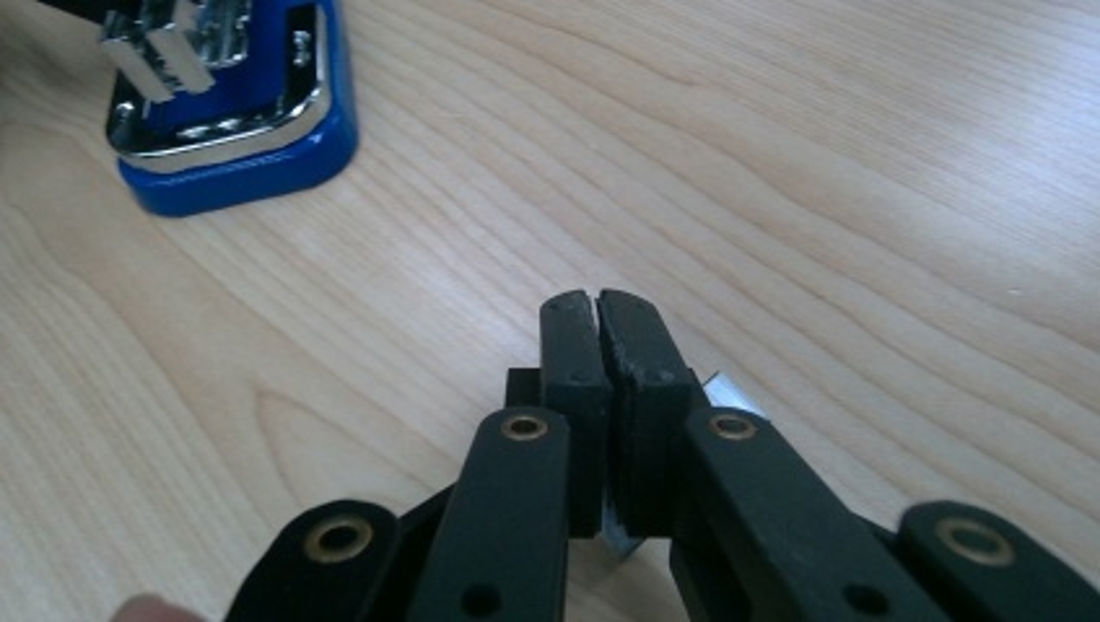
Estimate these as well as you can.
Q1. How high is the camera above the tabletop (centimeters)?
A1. 10.5

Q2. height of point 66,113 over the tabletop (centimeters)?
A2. 0.0

